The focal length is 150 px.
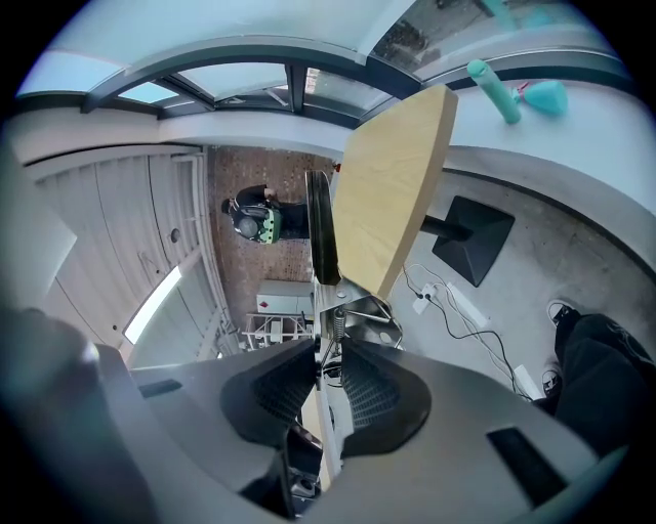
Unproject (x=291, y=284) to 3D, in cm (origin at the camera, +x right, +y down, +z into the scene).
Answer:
(-85.7, 51.8, 351.3)

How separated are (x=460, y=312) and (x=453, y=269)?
0.26 m

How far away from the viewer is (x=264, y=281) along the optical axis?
132.55 inches

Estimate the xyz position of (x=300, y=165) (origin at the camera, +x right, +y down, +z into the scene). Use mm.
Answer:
(-479, -1666, 2399)

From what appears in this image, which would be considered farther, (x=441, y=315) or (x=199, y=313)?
(x=199, y=313)

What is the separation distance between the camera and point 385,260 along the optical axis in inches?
12.75

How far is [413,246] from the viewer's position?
1.13 meters

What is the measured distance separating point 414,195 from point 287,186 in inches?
108.54

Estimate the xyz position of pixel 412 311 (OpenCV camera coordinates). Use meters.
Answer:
(0.643, 0.384, 1.074)

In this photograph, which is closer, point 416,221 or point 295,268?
point 416,221

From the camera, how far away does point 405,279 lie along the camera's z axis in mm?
1188

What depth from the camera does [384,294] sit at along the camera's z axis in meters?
0.34

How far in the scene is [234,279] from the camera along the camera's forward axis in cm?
332.1

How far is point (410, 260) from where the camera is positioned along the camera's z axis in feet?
3.77

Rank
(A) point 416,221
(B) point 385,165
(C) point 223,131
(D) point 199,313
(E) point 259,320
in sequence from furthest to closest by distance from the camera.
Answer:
(E) point 259,320
(D) point 199,313
(C) point 223,131
(B) point 385,165
(A) point 416,221

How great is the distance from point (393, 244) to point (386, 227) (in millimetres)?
47

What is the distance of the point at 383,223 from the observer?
340mm

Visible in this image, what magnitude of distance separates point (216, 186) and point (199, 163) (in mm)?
561

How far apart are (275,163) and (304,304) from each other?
2814 mm

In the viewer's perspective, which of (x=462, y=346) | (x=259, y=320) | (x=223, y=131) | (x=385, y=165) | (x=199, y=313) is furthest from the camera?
(x=259, y=320)

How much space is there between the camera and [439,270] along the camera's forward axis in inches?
34.82

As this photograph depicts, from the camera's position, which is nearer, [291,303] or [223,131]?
[223,131]

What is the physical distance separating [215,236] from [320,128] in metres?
2.79
